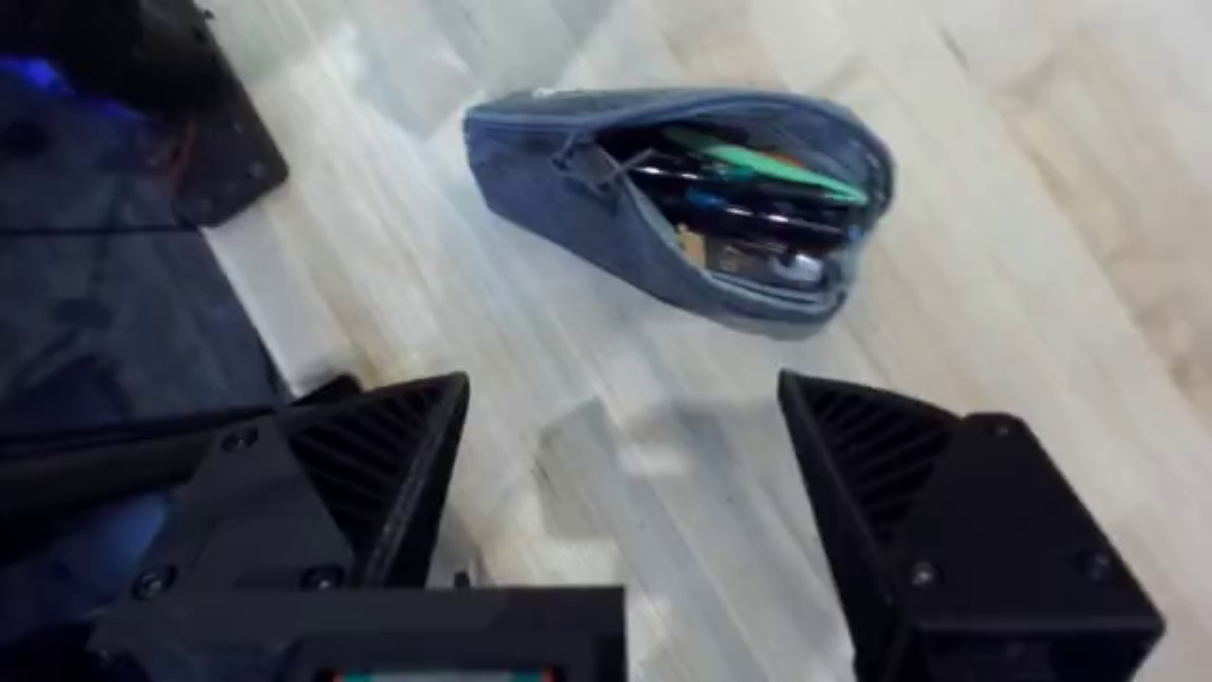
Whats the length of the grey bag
22.0 cm
